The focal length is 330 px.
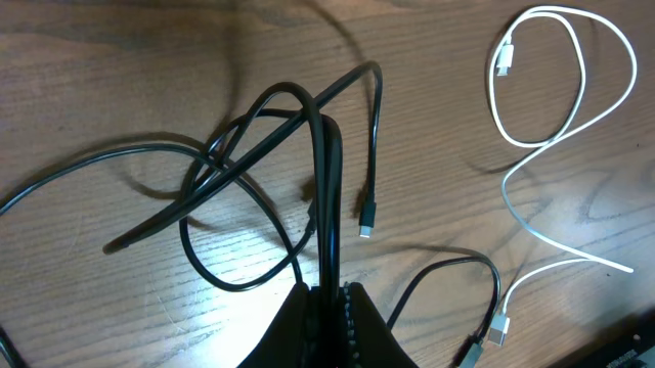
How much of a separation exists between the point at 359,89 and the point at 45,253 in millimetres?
213

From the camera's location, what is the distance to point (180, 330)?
21.7 centimetres

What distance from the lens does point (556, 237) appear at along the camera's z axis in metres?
0.324

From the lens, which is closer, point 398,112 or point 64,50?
point 64,50

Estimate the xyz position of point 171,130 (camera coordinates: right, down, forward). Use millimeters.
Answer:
(-93, -32, 195)

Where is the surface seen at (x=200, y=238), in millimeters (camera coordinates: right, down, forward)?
(-83, 34, 211)

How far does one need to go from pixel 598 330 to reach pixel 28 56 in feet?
1.817

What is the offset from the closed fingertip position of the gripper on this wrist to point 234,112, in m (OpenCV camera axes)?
(-0.058, -0.078, 0.110)

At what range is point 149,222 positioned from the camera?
0.649 ft

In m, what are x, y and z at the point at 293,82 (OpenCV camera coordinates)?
(-0.024, -0.065, 0.213)

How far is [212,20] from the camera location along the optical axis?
19.2cm

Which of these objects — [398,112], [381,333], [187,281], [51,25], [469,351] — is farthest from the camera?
[469,351]

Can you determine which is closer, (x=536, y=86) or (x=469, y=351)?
(x=536, y=86)

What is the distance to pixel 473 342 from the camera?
310 millimetres

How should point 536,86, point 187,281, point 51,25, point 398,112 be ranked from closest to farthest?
1. point 51,25
2. point 187,281
3. point 398,112
4. point 536,86

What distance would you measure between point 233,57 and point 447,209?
19.7 cm

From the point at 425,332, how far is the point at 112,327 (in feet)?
0.776

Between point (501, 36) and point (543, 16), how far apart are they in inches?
1.86

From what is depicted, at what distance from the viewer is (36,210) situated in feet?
0.588

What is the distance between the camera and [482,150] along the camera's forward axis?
27.5cm

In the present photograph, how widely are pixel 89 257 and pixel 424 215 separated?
229 mm

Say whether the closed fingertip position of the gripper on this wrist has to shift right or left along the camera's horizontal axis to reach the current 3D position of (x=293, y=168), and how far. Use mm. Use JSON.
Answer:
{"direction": "left", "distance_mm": 24}

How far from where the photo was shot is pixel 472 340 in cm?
30.9

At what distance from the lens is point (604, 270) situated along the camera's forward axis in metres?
0.359

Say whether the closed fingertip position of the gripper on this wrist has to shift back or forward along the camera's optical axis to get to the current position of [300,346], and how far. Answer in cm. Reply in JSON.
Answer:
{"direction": "back", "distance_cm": 3.2}

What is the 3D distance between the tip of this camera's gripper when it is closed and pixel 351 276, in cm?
16.3
